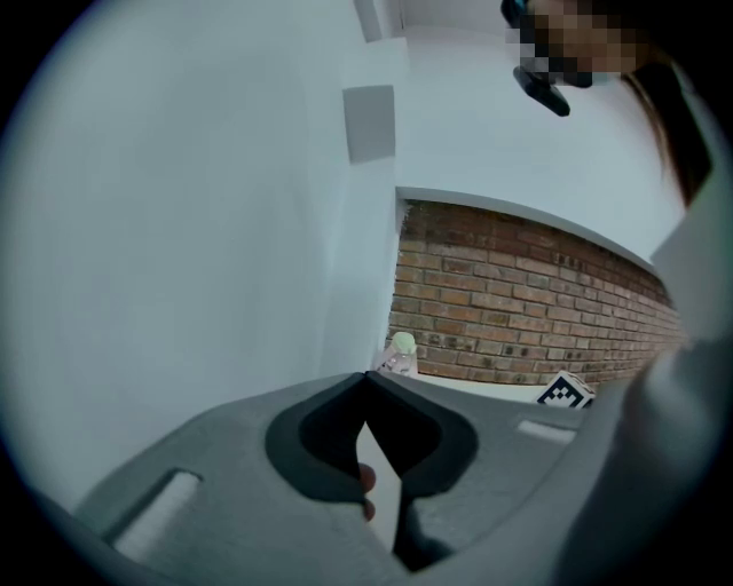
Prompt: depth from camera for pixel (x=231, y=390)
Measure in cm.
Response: 25.0 centimetres

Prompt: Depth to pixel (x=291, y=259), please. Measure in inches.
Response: 14.3 inches

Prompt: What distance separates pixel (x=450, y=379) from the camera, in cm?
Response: 60.3 centimetres

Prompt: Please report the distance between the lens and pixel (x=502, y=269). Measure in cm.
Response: 56.8 centimetres

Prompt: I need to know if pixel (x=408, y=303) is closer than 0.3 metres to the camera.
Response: no

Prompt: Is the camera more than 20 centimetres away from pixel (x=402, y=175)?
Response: yes

